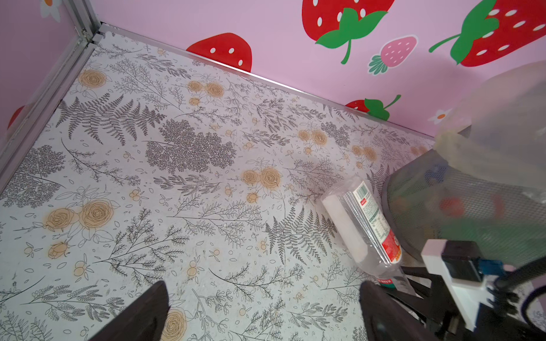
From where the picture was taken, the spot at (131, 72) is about 38.5 cm away.
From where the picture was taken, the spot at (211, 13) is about 41.2 cm away.
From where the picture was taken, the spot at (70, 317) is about 22.1 cm away.
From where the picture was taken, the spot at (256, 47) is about 46.5 cm away.
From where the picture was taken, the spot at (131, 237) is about 27.5 cm away.
